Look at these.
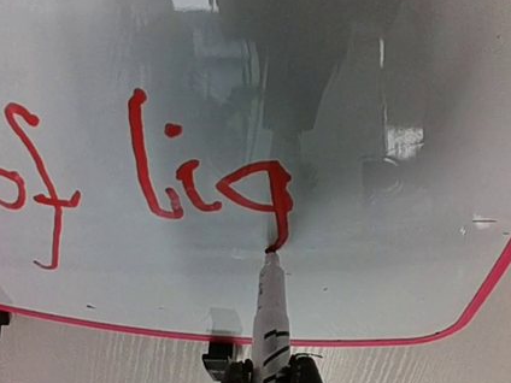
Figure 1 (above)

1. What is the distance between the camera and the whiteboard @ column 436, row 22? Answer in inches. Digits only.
3.1
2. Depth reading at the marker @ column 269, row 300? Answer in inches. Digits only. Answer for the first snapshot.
4.5
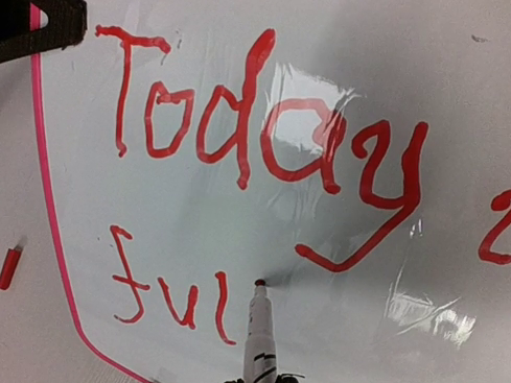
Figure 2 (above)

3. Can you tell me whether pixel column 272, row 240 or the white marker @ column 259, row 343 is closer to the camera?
white marker @ column 259, row 343
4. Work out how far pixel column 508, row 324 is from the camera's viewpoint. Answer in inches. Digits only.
4.2
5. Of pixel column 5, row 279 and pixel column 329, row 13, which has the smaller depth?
pixel column 329, row 13
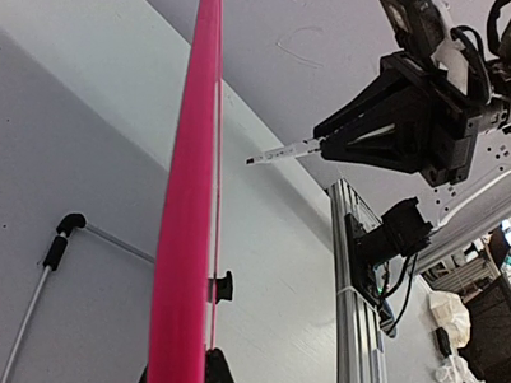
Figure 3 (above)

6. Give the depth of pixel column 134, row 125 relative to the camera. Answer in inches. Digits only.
17.9
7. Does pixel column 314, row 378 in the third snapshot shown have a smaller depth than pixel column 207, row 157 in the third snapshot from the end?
No.
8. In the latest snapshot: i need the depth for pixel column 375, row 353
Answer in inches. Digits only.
23.4
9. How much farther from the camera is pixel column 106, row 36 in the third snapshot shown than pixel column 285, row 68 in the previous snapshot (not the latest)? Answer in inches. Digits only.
16.1
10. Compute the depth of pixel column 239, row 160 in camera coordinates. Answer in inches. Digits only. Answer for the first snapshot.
4.5
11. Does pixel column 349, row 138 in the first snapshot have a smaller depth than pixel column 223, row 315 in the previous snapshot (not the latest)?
Yes.
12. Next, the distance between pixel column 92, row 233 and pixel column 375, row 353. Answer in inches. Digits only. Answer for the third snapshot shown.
18.0
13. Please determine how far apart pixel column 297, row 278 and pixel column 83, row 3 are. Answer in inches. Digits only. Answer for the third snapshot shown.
18.3
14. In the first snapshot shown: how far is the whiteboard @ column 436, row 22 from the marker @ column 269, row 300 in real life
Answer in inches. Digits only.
3.3
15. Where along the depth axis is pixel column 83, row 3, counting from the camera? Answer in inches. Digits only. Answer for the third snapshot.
20.1
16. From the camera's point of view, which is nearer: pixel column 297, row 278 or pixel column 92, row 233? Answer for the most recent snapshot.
pixel column 92, row 233
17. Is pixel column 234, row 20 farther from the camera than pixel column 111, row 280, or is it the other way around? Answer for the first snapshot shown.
pixel column 111, row 280
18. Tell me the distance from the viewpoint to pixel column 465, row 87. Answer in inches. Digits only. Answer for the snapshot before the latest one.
3.3
